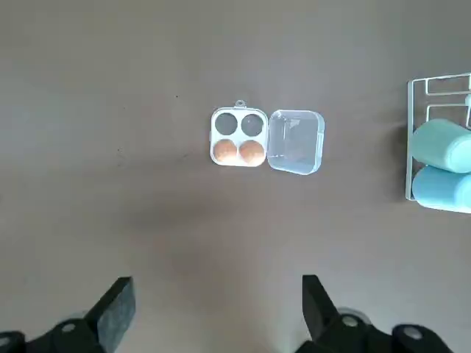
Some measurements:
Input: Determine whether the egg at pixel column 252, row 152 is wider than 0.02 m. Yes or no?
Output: yes
